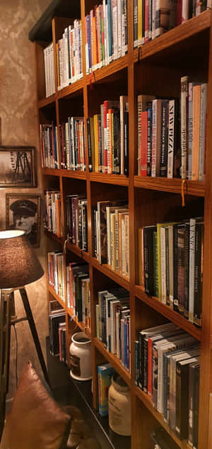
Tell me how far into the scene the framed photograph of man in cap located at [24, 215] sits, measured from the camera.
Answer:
approx. 3.03 meters
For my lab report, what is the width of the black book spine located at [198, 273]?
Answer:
approx. 0.02 meters
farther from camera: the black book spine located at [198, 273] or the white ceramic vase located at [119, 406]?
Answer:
the white ceramic vase
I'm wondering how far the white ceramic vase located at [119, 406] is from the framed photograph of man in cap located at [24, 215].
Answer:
approx. 1.31 meters
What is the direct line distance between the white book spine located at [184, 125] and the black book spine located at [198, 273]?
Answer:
approx. 0.43 meters
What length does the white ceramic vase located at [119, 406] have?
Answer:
approx. 0.24 meters
